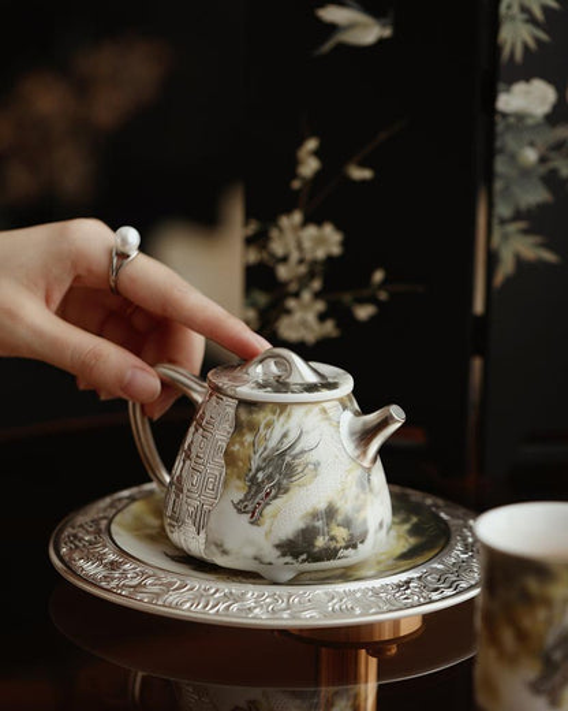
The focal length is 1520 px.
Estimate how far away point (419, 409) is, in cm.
94.4
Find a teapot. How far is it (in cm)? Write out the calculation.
Position in the image: (273, 468)
Opposite edges: (131, 424), (388, 503)
Size in the image = √((388 − 131)² + (503 − 424)²) = 269 px
Actual size ≈ 10.9 cm
Distance from the camera = focal length × actual size / size in the image = 1520 × 10.9 / 269 = 61.6 cm
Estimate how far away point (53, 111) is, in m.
1.038
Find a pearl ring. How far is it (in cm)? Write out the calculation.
Position in the image: (122, 253)
Opposite edges: (111, 290), (131, 227)
Size in the image = √((131 − 111)² + (290 − 227)²) = 66 px
Actual size ≈ 3.1 cm
Distance from the camera = focal length × actual size / size in the image = 1520 × 3.1 / 66 = 71.4 cm
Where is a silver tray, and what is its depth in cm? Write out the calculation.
Position in the image: (238, 598)
Opposite edges: (53, 561), (475, 573)
Size in the image = √((475 − 53)² + (573 − 561)²) = 422 px
Actual size ≈ 17.1 cm
Distance from the camera = focal length × actual size / size in the image = 1520 × 17.1 / 422 = 61.6 cm
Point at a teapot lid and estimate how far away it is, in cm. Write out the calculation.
Position in the image: (280, 379)
Opposite edges: (208, 376), (352, 382)
Size in the image = √((352 − 208)² + (382 − 376)²) = 144 px
Actual size ≈ 6.0 cm
Distance from the camera = focal length × actual size / size in the image = 1520 × 6.0 / 144 = 63.3 cm
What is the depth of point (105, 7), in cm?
102.6
